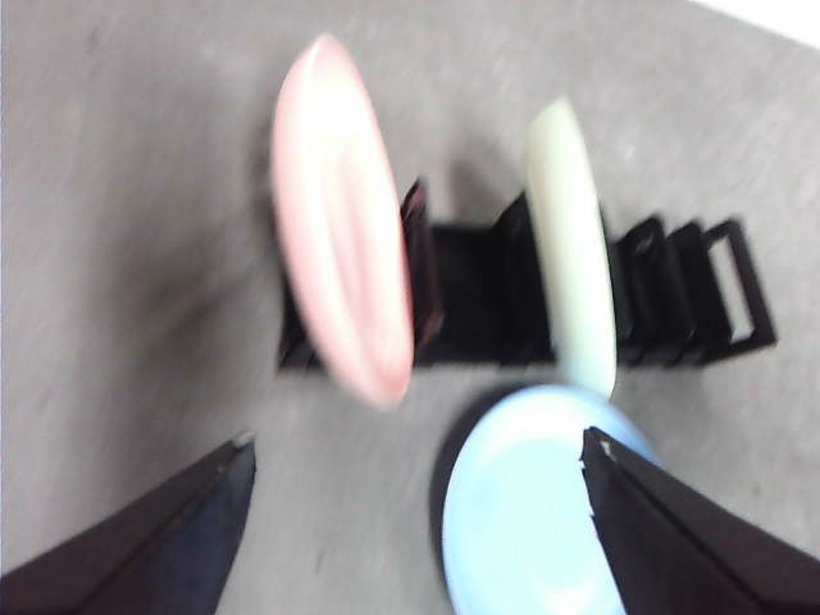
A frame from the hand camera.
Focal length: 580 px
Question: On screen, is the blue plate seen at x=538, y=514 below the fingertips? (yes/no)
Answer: Yes.

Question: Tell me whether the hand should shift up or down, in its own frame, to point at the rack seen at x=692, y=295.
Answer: Move down.

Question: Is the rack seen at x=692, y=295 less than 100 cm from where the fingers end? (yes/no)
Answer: Yes

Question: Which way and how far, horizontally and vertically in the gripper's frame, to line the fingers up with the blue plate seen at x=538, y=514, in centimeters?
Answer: It's 8.4 cm right and 21.5 cm down.

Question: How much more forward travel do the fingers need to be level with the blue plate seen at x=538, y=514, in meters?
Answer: Something like 0.236 m.

